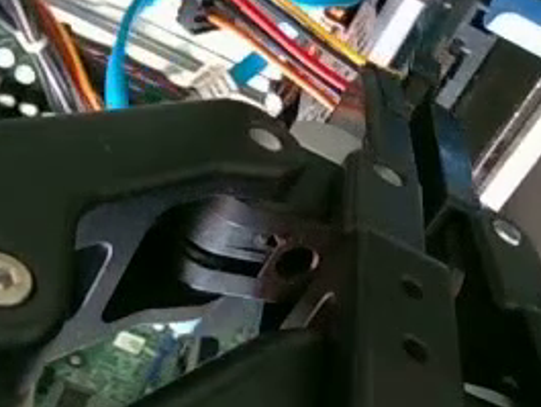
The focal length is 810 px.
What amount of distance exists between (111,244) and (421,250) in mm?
40

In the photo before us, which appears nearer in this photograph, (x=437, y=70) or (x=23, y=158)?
(x=23, y=158)

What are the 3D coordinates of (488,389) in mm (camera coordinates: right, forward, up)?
(28, 101, -24)

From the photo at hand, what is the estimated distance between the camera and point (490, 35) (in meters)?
0.163

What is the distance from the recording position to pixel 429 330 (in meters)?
0.086

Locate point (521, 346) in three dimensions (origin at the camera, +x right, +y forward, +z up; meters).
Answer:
(0.031, 0.097, -0.017)

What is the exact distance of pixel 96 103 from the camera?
27.3 centimetres

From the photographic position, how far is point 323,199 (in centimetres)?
11.9

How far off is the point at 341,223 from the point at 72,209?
0.124 ft

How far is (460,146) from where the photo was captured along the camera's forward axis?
0.144 meters

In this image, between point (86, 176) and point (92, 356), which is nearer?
point (86, 176)

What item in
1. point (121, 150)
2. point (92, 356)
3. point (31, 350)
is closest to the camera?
point (31, 350)

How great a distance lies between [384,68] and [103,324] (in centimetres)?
8.4

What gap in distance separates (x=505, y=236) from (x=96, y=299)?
63 mm

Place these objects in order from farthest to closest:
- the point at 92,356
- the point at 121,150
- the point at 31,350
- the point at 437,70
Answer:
the point at 92,356 > the point at 437,70 > the point at 121,150 > the point at 31,350

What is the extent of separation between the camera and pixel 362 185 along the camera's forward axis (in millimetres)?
116

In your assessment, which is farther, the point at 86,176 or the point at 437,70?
the point at 437,70

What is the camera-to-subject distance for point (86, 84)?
270 millimetres

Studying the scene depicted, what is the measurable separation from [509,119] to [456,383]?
106 mm

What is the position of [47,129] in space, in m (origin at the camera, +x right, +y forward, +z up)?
(-0.025, 0.094, 0.008)

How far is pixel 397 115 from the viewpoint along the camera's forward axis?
0.146 meters

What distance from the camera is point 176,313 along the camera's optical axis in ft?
0.359
